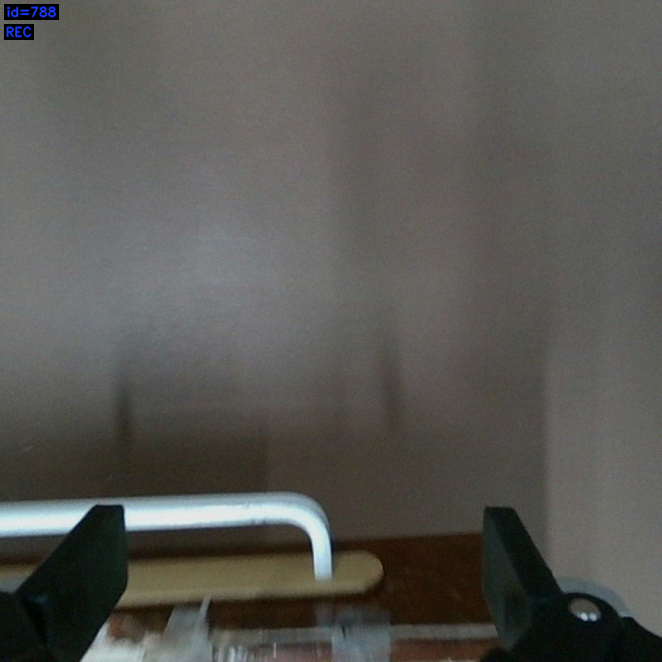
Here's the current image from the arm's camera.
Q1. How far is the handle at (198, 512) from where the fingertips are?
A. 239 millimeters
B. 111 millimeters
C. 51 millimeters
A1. B

